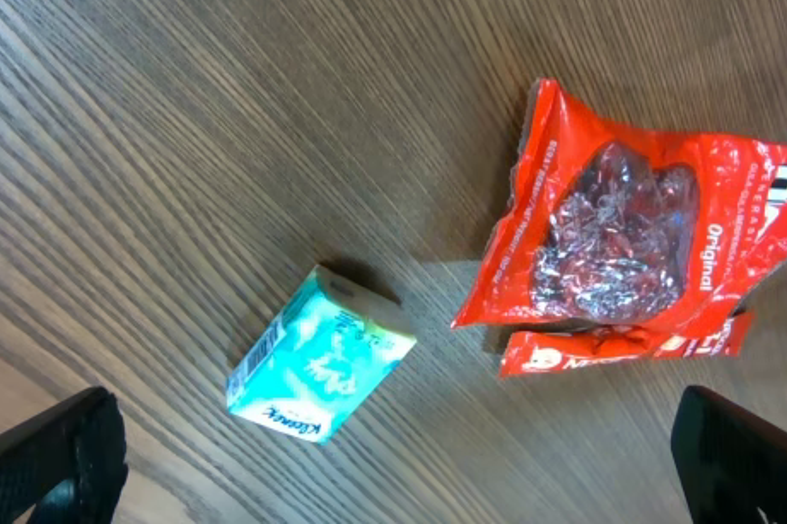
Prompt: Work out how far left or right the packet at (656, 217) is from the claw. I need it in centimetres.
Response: I need to move sideways to line up with the packet at (656, 217), and the move is 10.6 cm right.

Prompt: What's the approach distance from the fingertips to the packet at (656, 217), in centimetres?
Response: Looking down the gripper's axis, the fingertips are behind the packet at (656, 217) by 13.2 cm.

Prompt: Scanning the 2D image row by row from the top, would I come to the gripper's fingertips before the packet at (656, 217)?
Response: No.

